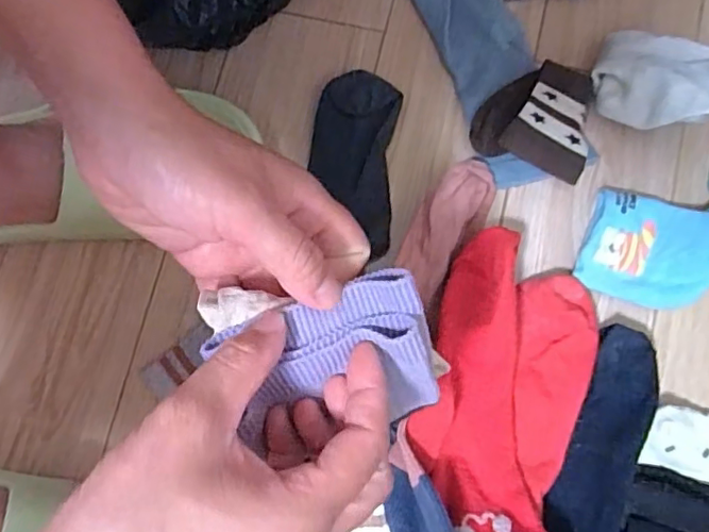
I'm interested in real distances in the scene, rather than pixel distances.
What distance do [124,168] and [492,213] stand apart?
29.6cm

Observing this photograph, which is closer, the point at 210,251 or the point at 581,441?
the point at 210,251

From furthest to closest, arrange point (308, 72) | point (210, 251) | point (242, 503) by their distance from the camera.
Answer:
point (308, 72), point (210, 251), point (242, 503)

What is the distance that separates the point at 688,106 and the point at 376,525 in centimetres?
35.7

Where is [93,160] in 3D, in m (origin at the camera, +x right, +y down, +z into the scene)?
(-0.106, -0.043, 0.251)

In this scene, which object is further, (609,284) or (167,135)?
(609,284)

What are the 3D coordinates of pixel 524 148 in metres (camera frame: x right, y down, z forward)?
(0.127, -0.088, 0.451)

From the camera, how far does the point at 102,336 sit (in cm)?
47.6

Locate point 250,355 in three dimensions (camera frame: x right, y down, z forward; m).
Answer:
(-0.041, 0.036, 0.243)

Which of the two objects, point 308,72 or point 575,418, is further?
point 308,72

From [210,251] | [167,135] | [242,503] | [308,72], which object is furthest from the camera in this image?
[308,72]

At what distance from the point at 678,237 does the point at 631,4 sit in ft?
0.66

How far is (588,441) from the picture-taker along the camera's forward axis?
1.350 ft

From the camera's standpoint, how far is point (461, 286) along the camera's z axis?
422 mm

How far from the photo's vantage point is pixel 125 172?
24.0cm

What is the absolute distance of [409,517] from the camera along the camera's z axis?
389 mm

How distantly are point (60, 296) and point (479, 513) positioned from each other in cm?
34.6

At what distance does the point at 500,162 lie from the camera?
462 millimetres

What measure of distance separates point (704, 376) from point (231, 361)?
1.184 ft

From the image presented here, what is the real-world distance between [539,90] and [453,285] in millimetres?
160

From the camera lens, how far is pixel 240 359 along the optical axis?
0.790 feet

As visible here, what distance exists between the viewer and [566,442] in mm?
412

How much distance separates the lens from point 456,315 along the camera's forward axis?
420mm
